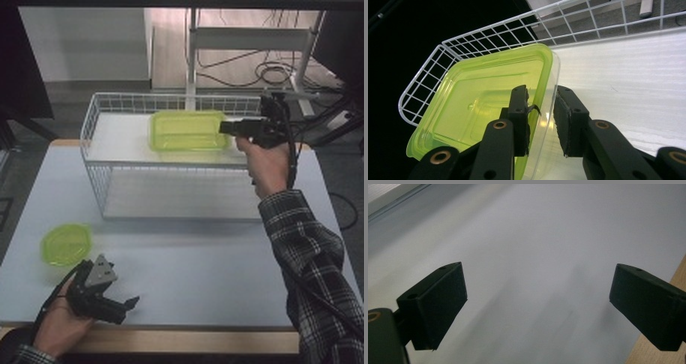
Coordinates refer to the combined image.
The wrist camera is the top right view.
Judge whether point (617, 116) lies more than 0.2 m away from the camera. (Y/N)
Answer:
N.
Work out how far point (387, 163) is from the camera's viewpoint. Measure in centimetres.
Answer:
~98.2 cm.
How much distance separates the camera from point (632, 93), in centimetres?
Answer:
~12.1 cm.
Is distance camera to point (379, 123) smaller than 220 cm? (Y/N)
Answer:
Y.
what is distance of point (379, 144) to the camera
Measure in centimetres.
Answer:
~94.7 cm.
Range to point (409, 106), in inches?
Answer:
~41.4 in.
